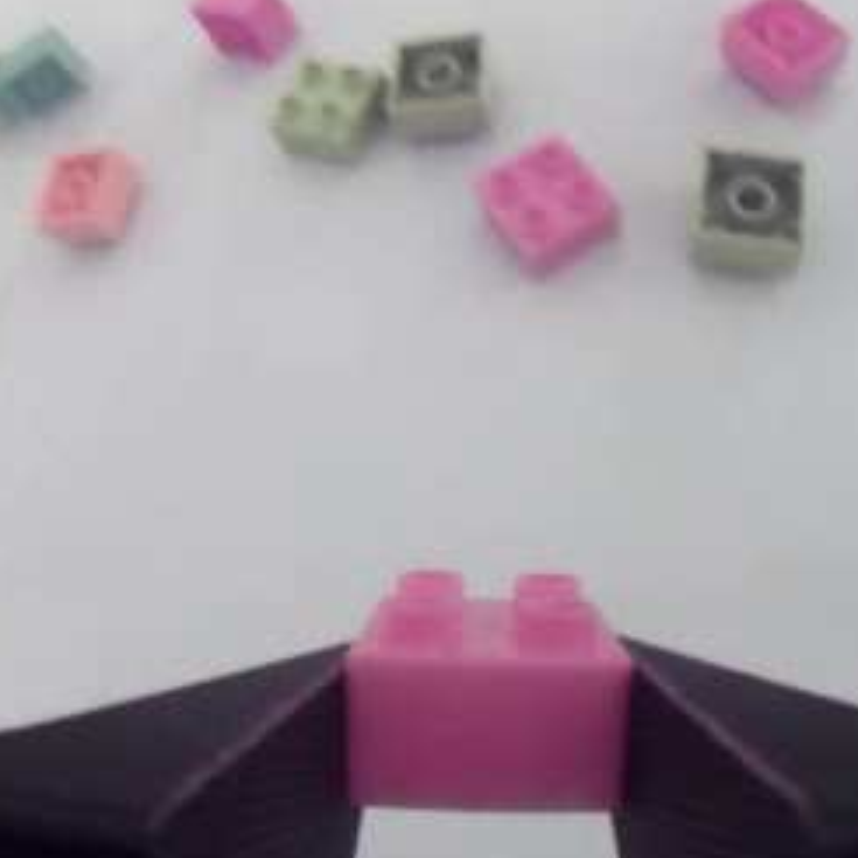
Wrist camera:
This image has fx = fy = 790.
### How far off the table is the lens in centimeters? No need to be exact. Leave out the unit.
22

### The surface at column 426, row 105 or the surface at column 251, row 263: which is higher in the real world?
surface at column 426, row 105

